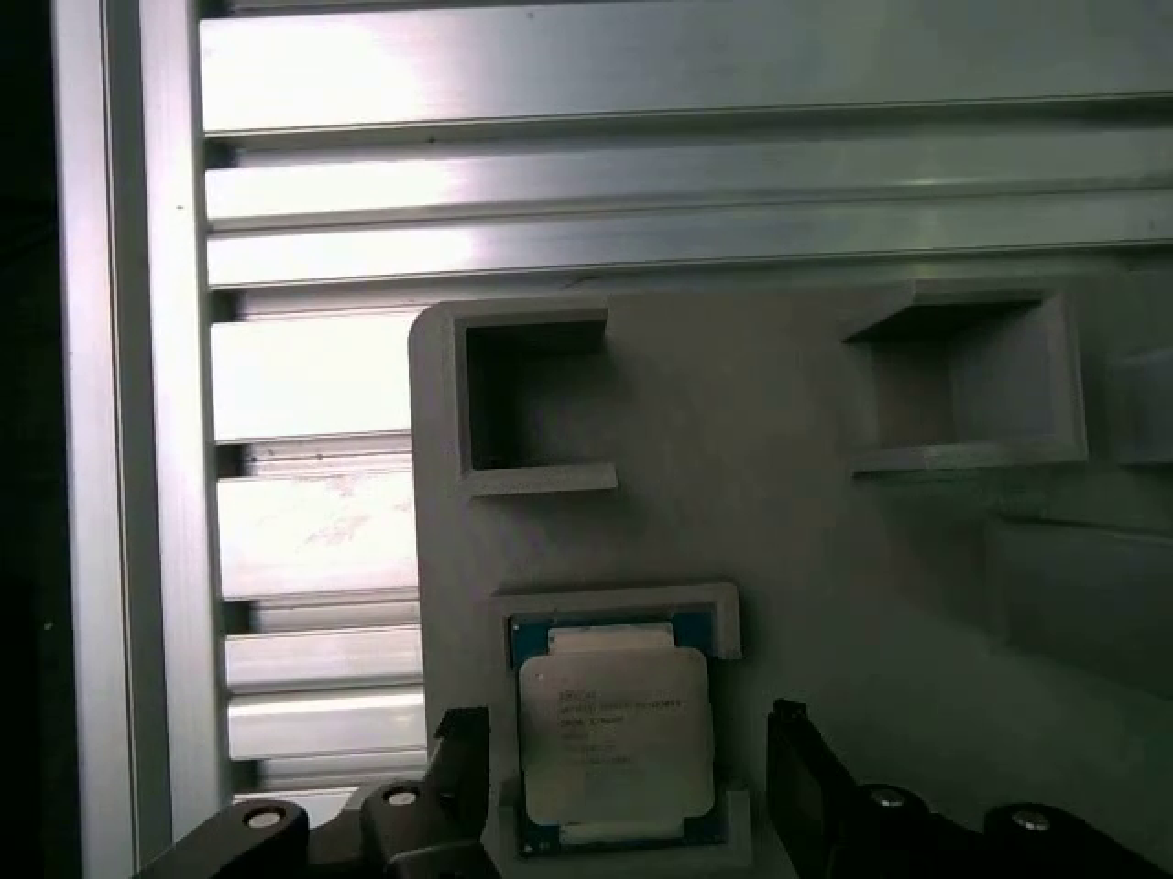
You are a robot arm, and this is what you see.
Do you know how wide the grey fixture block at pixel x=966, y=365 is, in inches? 1.9
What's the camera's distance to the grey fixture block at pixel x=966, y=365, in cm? 17.3
